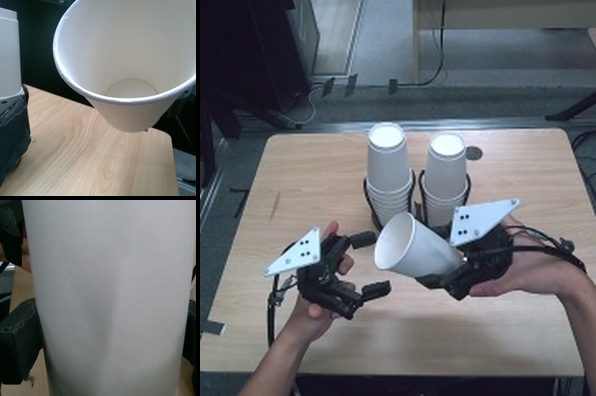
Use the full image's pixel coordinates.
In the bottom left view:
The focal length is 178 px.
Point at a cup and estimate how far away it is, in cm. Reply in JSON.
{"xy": [110, 298], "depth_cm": 5.7}
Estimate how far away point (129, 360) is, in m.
0.07
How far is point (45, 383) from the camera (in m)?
0.25
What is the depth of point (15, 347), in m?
0.07
